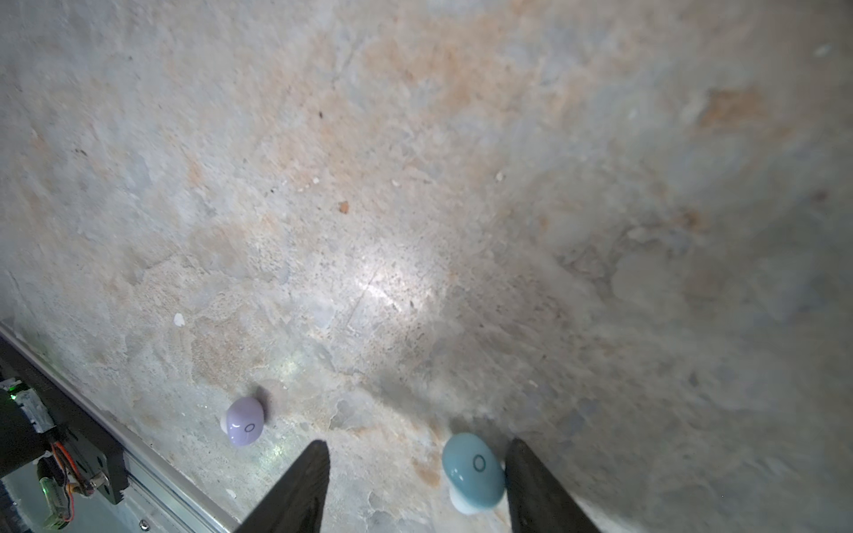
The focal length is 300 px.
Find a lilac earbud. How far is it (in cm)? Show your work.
Position in the image: (245, 423)
Opposite edges: (233, 402), (257, 439)
Apparent size = √((257 - 233)² + (439 - 402)²) = 44 px
True size ≈ 1.9 cm
Distance from the camera = focal length · true size / apparent size = 300 · 1.9 / 44 = 13.0 cm
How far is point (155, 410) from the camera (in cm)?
19.4
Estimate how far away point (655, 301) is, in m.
0.068
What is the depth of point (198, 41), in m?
0.096
